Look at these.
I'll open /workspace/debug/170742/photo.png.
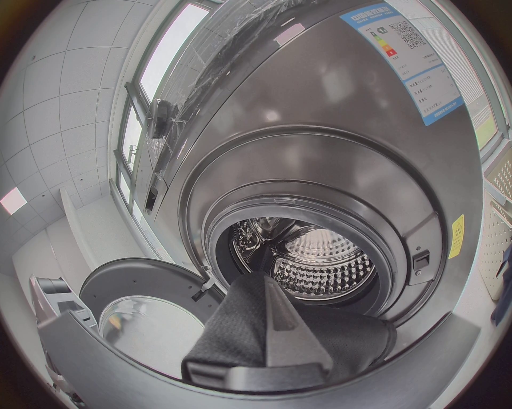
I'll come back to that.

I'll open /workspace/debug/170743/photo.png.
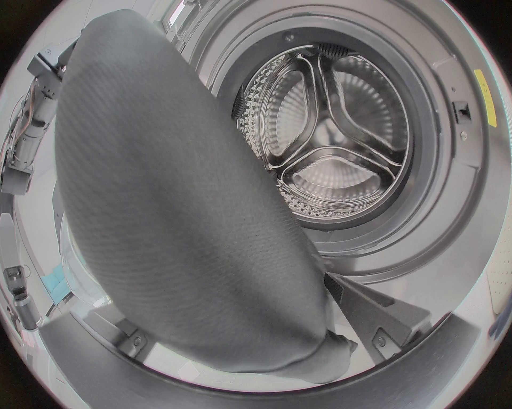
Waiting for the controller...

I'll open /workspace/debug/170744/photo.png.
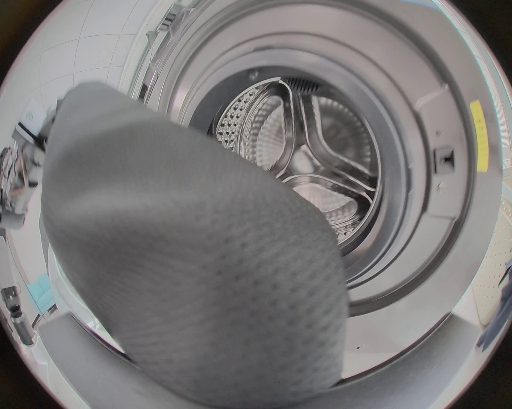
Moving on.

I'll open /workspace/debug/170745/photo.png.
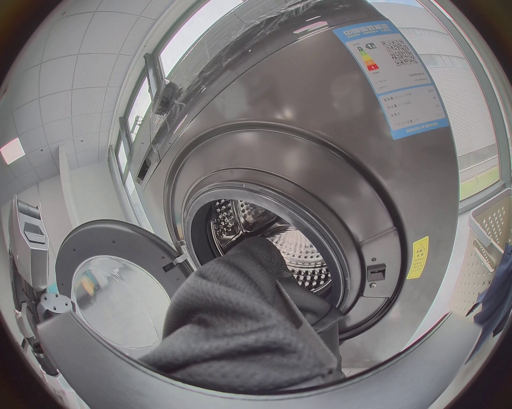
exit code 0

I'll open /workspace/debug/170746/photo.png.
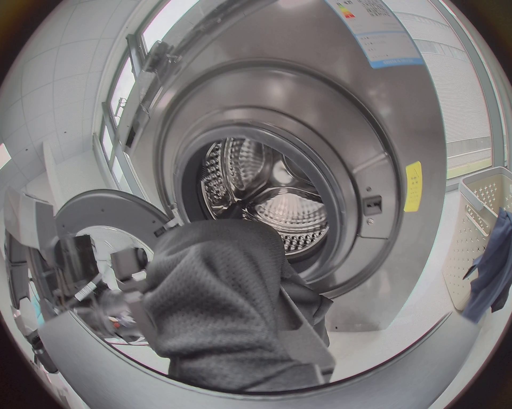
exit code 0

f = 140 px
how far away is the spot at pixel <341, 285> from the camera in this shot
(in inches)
Estimated at 8.1 inches.

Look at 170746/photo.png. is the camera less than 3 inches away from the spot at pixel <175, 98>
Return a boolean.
false

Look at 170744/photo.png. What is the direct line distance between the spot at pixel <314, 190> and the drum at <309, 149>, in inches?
Estimated: 5.0 inches.

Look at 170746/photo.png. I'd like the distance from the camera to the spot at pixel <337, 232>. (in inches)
Roughly 6.2 inches from the viewpoint.

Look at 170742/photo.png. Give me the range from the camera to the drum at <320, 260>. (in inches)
Its depth is about 19.4 inches.

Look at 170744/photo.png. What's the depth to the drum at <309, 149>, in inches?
13.9 inches or so.

